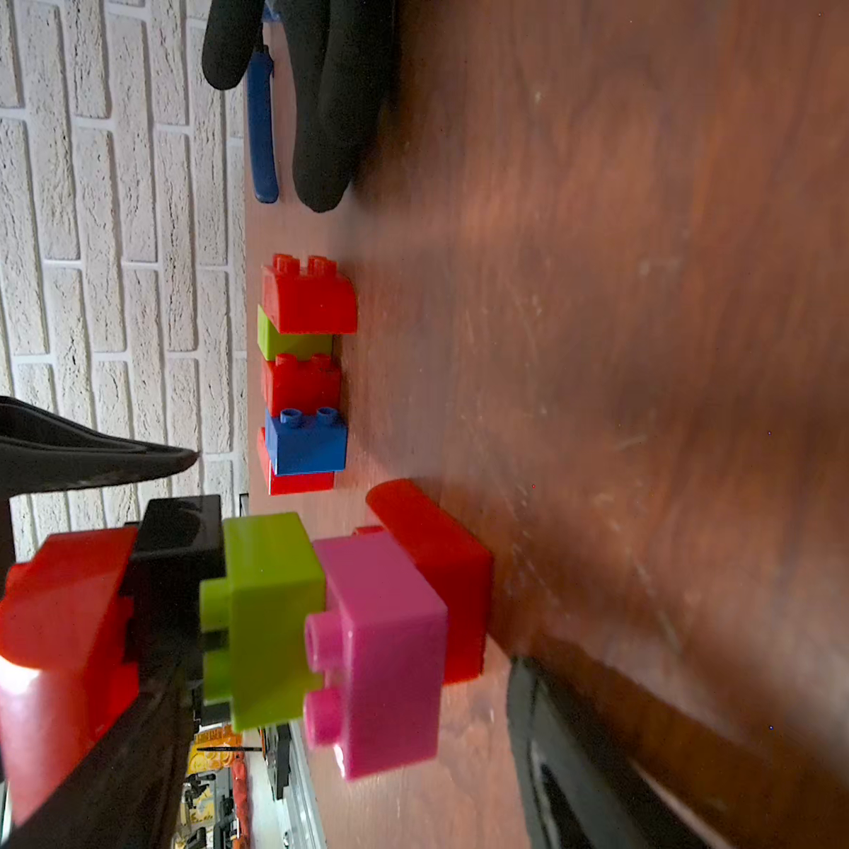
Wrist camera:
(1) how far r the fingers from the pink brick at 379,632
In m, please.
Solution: 0.020 metres
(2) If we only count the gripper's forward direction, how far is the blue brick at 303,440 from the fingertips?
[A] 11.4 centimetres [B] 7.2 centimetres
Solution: [A] 11.4 centimetres
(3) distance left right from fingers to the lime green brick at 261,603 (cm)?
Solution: left 1.8 centimetres
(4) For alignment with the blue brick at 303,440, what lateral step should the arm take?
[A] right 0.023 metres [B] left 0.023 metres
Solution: [B] left 0.023 metres
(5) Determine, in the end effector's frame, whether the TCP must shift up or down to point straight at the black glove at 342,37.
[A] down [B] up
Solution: [B] up
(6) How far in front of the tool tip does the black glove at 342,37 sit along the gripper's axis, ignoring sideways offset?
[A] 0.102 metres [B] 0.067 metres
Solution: [A] 0.102 metres
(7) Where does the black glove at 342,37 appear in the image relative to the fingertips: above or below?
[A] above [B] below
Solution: [A] above
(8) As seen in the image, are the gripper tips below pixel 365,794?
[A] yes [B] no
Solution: [B] no
